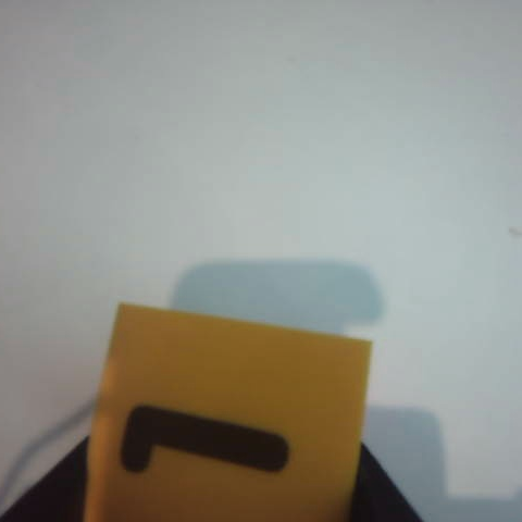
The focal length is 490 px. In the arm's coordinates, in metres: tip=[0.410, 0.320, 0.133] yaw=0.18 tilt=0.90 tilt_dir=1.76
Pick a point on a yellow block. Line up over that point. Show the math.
Yellow block: pixel (227, 421)
Where the gripper would land: (225, 451)
Offset right in the picture ≈ 0.001 m
Offset up in the picture ≈ 0.005 m
Picture right, in the arm's axes = (cos(yaw), sin(yaw)) = (cos(0.18), sin(0.18)) = (0.984, 0.179)
Picture up, in the arm's axes = (-sin(yaw), cos(yaw)) = (-0.179, 0.984)
Move = offset right * picture right + offset up * picture up = 0.001 * (0.984, 0.179) + 0.005 * (-0.179, 0.984) = (0.000, 0.005) m
New position = tip + move = (0.410, 0.320) + (0.000, 0.005) = (0.410, 0.325) m
Distance to move = sqrt(0.000^2 + 0.005^2) = 0.005 m
Lined up before the move (within 0.02 m)? 0.005 < 0.02, so yes
